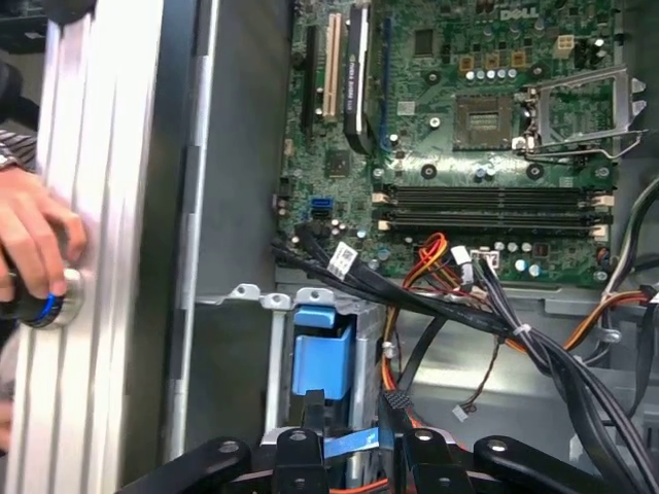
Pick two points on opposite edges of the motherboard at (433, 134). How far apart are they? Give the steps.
Actual size ≈ 24.9 cm
Opposite edges: (286, 127), (633, 145)
Size in pixels = sqrt((633 - 286)^2 + (145 - 127)^2) = 347 px
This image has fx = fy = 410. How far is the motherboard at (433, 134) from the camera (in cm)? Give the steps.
Distance = focal length * actual size / size in pixels = 410 * 24.9 / 347 = 29.4 cm
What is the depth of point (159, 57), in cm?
19.3
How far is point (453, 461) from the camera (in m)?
0.099
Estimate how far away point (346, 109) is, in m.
0.261
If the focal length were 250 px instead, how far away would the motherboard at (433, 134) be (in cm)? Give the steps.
Distance = focal length * actual size / size in pixels = 250 * 24.9 / 347 = 17.9 cm
